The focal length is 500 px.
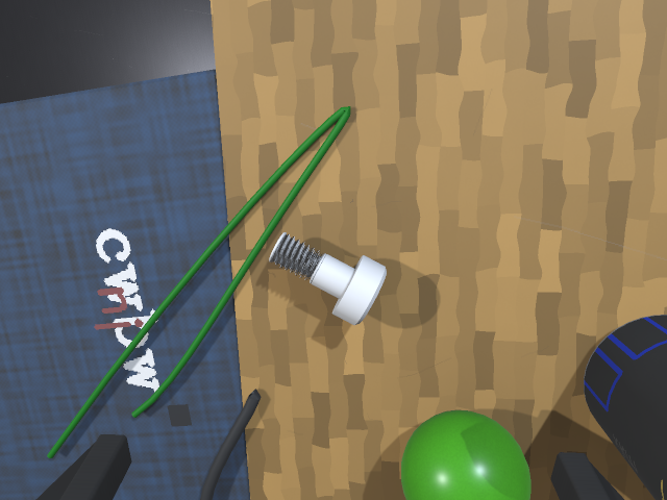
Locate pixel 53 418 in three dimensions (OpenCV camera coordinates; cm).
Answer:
(-15.9, 9.6, 28.2)

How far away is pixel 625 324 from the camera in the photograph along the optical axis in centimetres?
22.6

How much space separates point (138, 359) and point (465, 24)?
0.232 m

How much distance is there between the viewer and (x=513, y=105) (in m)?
0.218

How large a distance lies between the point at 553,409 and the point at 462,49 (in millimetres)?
176

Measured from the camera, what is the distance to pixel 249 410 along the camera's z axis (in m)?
0.256

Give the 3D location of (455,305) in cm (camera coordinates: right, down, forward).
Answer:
(5.9, 2.7, 23.9)

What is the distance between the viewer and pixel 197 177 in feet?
0.799

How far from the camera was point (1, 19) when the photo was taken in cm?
105.4

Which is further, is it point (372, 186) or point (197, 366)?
point (197, 366)

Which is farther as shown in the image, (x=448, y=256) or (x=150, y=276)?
(x=150, y=276)

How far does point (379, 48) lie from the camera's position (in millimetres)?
219

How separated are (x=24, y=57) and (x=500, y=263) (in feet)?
3.913

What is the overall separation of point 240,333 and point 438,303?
0.101 meters

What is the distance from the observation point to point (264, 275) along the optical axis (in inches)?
9.72

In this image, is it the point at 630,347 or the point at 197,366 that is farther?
the point at 197,366

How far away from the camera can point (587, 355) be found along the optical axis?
0.236 m
